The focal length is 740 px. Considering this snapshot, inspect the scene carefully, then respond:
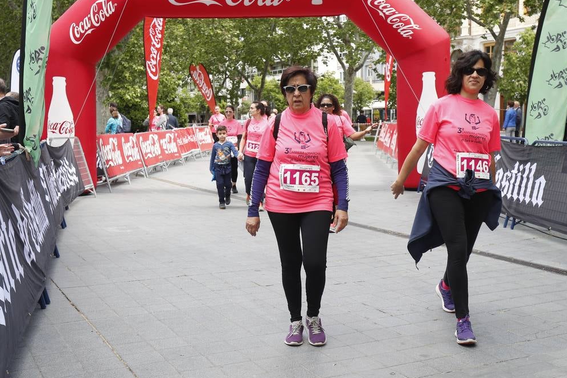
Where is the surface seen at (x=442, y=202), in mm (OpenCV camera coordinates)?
(1074, 94, 4967)

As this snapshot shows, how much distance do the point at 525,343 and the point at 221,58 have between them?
4624 centimetres

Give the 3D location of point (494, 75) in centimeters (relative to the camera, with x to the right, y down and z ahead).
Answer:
(147, -79, 510)

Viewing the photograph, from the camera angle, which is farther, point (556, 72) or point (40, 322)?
point (556, 72)

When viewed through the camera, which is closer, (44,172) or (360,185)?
(44,172)

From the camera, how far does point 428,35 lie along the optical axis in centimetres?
1331

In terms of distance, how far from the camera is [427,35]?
1331cm

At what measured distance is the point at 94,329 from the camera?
527cm

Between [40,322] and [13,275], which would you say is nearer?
[13,275]

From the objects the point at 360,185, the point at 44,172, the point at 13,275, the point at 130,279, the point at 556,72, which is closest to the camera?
the point at 13,275

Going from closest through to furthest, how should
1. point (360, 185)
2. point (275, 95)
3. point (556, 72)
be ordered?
point (556, 72) → point (360, 185) → point (275, 95)

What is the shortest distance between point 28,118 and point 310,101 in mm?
3442

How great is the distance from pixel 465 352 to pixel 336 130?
5.47 ft

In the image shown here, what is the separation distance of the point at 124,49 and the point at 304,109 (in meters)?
21.9

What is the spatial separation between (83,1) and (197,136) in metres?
15.6

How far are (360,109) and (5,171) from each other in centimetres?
7075

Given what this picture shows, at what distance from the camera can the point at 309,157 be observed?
4764 millimetres

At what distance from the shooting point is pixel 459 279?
16.1ft

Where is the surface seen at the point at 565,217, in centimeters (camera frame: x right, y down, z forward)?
(323, 32, 836)

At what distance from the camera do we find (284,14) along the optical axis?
1380 centimetres

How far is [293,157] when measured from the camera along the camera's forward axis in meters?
4.77

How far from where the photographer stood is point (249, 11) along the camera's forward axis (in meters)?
13.7

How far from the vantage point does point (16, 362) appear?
4548mm
